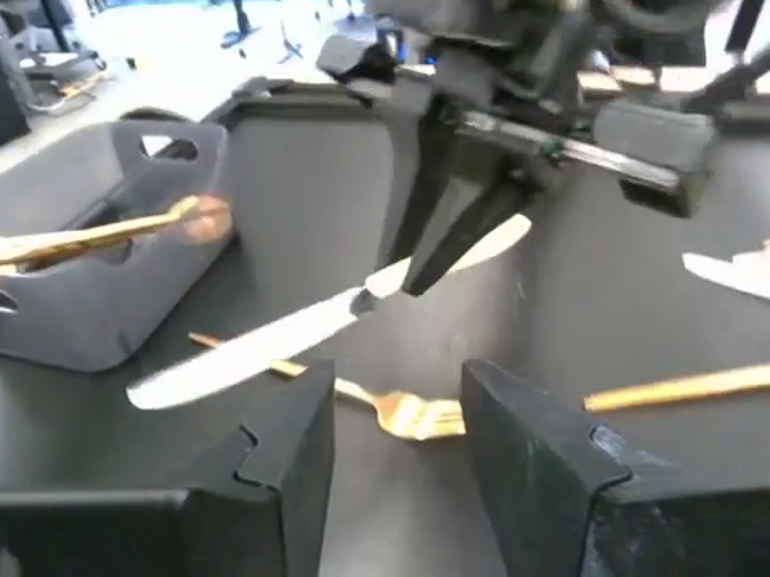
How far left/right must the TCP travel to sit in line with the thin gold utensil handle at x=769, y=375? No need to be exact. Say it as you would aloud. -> twenty-one centimetres to the right
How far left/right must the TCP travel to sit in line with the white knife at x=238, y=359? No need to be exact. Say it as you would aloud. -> five centimetres to the left
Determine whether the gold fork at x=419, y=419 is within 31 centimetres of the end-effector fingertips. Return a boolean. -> true
